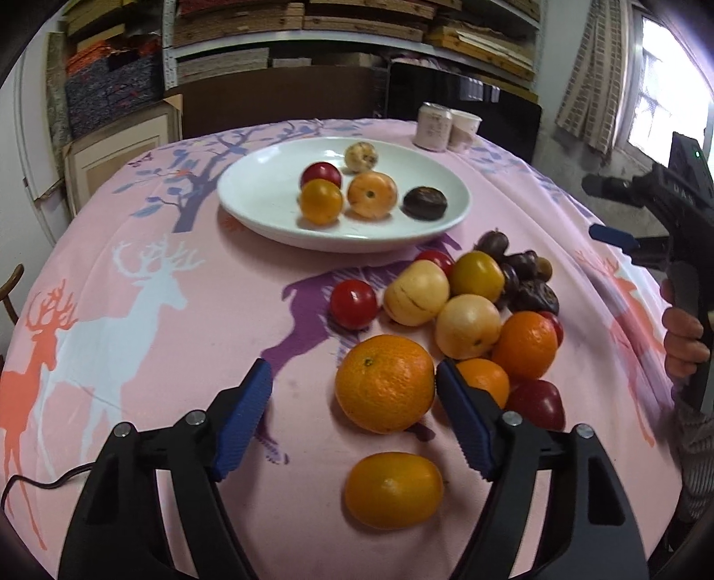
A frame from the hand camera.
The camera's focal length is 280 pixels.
viewer distance to the point at column 308, row 513	9.6 cm
the point at column 375, row 439 distance from viewpoint	12.5 cm
dist the point at column 177, row 135 to the white plate located at column 250, row 201	98.1 cm
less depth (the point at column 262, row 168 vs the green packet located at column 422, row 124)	no green packet visible
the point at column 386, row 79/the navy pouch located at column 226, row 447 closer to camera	can't see any navy pouch
